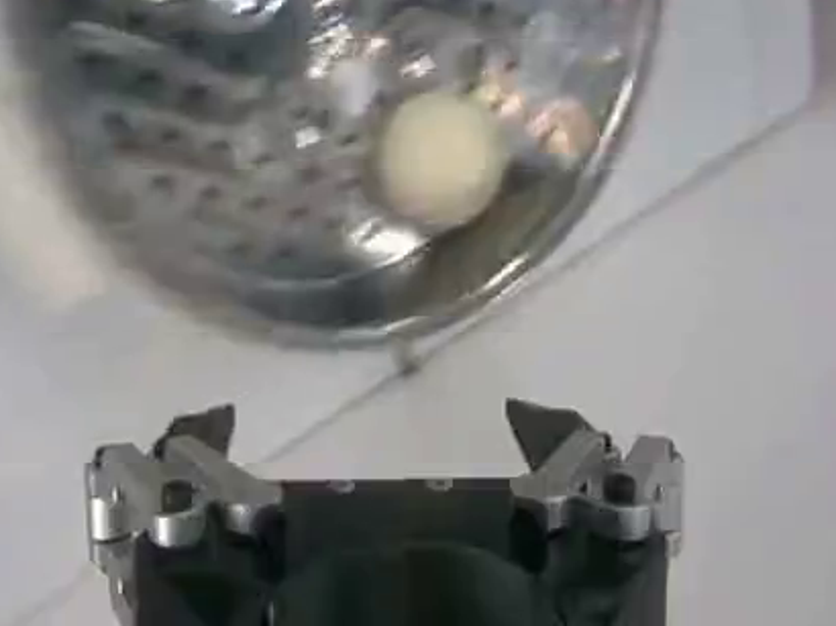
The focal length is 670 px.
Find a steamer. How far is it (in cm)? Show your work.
Position in the image: (239, 102)
Opposite edges: (47, 124), (629, 124)
Size in pixels = 629 - 47 = 582 px
Physical size: about 26.8 cm
Depth = focal length * physical size / size in pixels = 670 * 26.8 / 582 = 30.9 cm
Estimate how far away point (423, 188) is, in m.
0.334
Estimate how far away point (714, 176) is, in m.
0.709
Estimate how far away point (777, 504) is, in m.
0.408
